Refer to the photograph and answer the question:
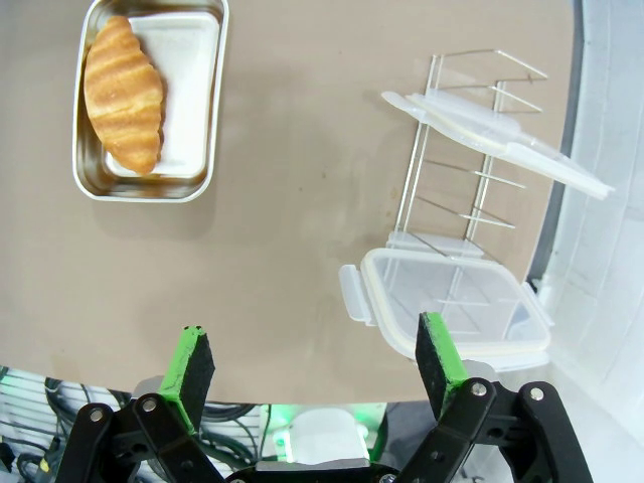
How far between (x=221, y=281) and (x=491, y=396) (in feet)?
1.076

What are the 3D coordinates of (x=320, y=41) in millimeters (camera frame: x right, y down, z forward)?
(-2, -196, 310)

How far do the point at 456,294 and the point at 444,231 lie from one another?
90 millimetres

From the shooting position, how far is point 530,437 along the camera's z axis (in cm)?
7.8

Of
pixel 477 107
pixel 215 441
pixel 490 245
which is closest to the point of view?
pixel 477 107

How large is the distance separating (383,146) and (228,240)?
7.20 inches

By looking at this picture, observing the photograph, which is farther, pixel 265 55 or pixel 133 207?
pixel 133 207

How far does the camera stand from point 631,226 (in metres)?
1.019

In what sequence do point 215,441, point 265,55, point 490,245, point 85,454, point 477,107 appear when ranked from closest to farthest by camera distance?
point 85,454 → point 265,55 → point 477,107 → point 490,245 → point 215,441

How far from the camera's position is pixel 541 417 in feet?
0.245

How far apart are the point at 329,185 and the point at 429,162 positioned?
110 millimetres

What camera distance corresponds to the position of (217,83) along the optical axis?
11.54 inches

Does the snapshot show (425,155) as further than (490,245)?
No

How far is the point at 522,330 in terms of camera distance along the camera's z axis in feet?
1.031

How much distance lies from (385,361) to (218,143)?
328 mm

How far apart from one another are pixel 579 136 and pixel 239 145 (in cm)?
157.5

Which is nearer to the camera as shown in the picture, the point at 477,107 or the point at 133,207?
the point at 133,207

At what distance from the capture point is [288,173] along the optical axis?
1.147 feet

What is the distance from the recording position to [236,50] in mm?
300

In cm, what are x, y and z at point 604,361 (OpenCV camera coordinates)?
(110.4, 44.4, 108.3)

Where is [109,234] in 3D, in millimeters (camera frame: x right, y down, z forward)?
(-220, -14, 334)

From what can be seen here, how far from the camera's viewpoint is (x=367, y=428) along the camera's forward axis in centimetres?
67.4

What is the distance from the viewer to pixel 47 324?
1.150 feet
